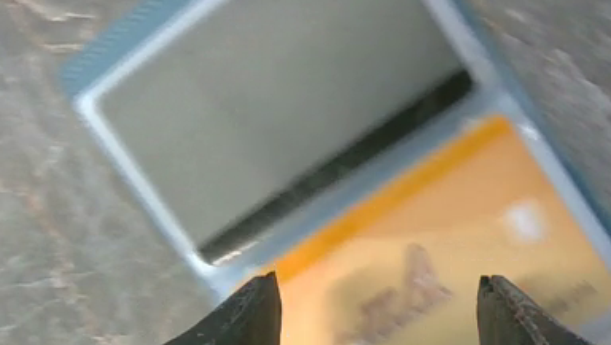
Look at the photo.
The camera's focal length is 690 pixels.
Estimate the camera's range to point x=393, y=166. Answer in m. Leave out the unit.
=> 0.17
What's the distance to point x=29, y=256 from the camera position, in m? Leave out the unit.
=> 0.22
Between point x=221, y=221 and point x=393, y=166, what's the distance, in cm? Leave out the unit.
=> 5
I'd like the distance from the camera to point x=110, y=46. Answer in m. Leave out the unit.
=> 0.19
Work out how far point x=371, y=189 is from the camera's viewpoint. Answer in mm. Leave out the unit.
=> 172
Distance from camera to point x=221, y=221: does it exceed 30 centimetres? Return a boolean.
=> False
